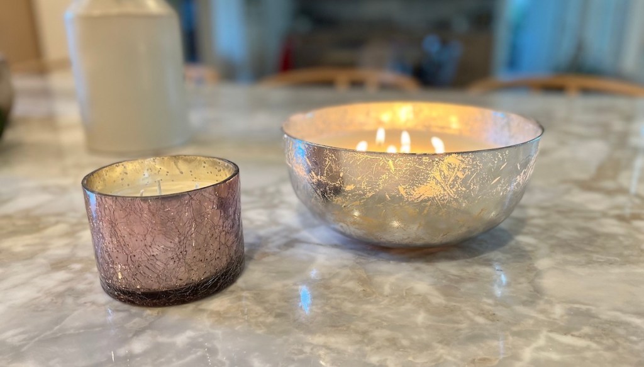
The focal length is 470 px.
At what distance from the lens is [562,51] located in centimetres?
359

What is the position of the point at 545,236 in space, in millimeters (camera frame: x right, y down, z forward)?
(194, 46, 411)

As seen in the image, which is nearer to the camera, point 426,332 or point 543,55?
point 426,332

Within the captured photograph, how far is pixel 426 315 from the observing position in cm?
30

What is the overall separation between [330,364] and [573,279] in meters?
0.20

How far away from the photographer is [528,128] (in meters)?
0.40

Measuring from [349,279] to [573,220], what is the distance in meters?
0.24

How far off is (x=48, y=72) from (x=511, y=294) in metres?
1.80

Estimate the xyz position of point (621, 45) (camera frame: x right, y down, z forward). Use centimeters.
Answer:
(182, -84, 289)

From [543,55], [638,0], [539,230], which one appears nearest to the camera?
[539,230]

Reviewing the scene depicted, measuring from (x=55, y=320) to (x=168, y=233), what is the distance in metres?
0.09

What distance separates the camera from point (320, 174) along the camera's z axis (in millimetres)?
337

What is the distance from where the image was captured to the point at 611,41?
9.85 feet

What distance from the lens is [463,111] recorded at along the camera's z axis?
473 millimetres

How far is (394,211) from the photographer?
1.06 feet

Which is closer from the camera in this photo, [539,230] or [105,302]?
[105,302]

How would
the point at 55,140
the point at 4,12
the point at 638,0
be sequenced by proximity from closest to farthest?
the point at 55,140
the point at 4,12
the point at 638,0

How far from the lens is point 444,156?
12.1 inches

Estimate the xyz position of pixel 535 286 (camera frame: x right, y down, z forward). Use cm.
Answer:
(15, 7, 33)

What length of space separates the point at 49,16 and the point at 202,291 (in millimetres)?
1998

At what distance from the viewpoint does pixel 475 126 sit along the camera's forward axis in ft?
1.54

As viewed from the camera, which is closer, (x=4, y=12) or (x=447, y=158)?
(x=447, y=158)

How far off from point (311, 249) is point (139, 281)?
0.14m
